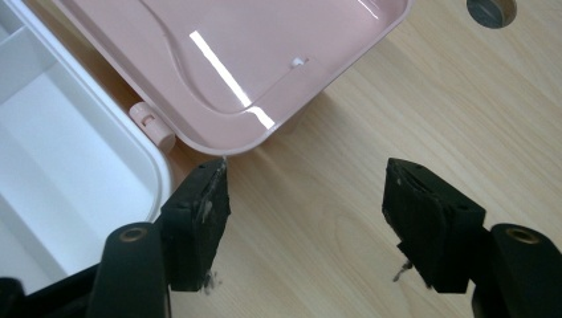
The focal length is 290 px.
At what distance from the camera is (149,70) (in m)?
0.142

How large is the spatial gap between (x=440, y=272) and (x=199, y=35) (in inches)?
6.24

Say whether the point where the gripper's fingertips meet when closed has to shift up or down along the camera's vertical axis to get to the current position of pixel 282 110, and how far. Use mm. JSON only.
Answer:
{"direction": "up", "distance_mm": 31}

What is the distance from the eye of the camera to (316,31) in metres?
0.170

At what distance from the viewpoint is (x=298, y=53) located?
0.166 meters

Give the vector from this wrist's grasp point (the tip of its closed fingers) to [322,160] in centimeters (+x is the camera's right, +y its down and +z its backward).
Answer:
(2.8, -0.5, -13.7)

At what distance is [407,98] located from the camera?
0.857ft

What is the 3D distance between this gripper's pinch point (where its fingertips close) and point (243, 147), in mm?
32

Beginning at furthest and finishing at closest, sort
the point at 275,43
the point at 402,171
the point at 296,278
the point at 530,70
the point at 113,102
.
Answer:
the point at 530,70, the point at 296,278, the point at 275,43, the point at 113,102, the point at 402,171

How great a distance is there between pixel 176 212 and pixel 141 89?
0.267 feet

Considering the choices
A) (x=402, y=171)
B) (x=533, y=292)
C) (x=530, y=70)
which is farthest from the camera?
(x=530, y=70)

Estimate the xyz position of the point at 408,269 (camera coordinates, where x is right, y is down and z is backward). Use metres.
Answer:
(0.106, 0.091, -0.236)

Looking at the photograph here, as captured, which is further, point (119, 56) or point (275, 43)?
point (275, 43)

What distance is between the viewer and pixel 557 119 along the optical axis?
0.261 meters

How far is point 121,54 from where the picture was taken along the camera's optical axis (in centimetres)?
13.9

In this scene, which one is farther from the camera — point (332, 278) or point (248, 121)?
point (332, 278)

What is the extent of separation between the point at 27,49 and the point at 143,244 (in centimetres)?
13.6

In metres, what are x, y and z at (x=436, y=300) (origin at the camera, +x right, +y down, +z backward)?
(0.127, 0.115, -0.233)

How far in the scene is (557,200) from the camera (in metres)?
0.249

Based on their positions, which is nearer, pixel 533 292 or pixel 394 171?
pixel 533 292

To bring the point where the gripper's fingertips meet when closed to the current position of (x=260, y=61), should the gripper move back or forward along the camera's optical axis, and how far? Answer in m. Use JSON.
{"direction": "forward", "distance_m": 0.051}

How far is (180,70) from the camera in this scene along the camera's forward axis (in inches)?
5.89

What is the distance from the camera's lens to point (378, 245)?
23.9 cm

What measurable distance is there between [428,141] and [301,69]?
158 mm

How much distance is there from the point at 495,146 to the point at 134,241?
0.296 meters

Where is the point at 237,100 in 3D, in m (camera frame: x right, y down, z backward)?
(-0.023, -0.031, -0.154)

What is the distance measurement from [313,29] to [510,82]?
8.57 inches
